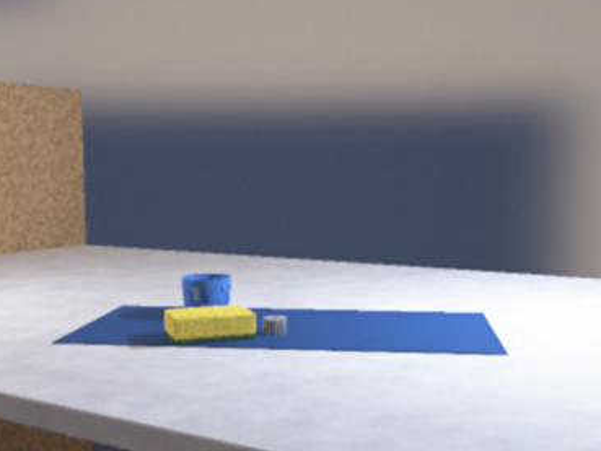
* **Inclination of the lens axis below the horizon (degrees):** 4
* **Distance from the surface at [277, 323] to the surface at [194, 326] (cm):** 11.4
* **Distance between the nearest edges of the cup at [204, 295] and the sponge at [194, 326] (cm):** 7.2
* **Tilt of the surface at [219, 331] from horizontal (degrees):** 89
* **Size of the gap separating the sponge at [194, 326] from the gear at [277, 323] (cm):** 1.9
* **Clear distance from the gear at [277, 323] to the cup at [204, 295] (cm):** 10.6
